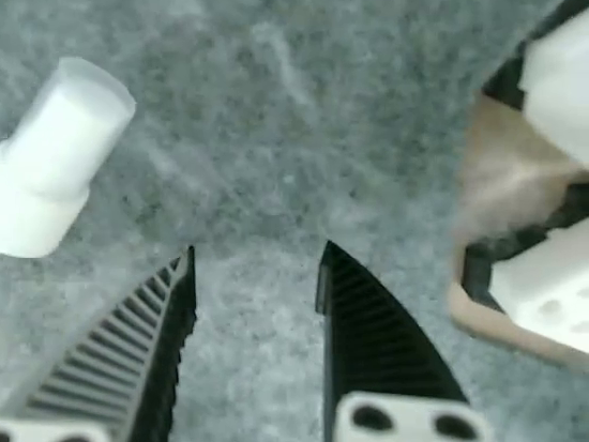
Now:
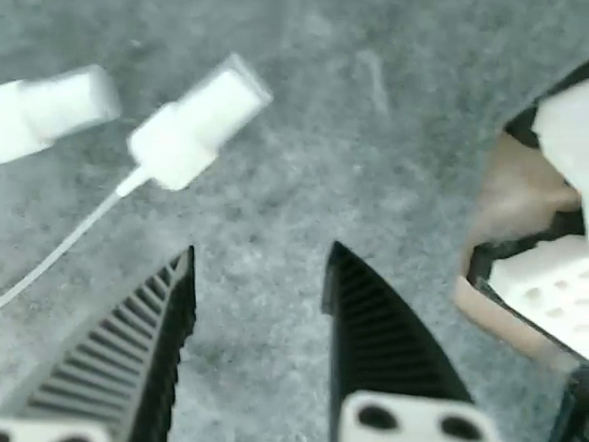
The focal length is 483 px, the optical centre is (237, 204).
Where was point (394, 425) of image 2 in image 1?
on the gripper
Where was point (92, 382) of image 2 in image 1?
on the gripper
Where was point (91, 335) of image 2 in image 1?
on the gripper
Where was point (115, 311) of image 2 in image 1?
on the gripper
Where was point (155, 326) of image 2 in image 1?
on the gripper
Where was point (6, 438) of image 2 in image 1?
on the gripper
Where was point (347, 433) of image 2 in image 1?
on the gripper
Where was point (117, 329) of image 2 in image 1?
on the gripper
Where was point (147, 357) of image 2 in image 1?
on the gripper
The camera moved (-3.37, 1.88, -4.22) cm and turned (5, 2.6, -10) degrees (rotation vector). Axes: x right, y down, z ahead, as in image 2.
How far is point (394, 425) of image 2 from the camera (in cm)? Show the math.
In image 1: it moves with the camera, so can't triangulate
Depth by eye ≈ 7.3 cm
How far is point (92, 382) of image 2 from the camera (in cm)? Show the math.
In image 1: it moves with the camera, so can't triangulate
Depth by eye ≈ 8.7 cm
